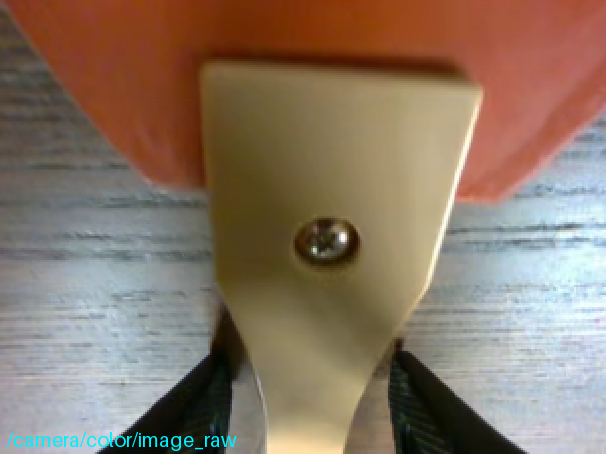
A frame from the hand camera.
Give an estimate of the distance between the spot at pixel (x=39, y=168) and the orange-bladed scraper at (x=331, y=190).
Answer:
Approx. 2.0 inches
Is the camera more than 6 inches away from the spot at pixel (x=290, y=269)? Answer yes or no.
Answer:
No
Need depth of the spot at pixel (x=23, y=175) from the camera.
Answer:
Approx. 2.8 inches
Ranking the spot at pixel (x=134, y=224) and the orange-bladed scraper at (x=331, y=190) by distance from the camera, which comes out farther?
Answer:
The spot at pixel (x=134, y=224)
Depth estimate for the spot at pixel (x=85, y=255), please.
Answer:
Approx. 3.2 inches
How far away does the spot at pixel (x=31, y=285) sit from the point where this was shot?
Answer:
Approx. 3.3 inches
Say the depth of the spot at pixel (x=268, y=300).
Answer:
Approx. 2.7 inches
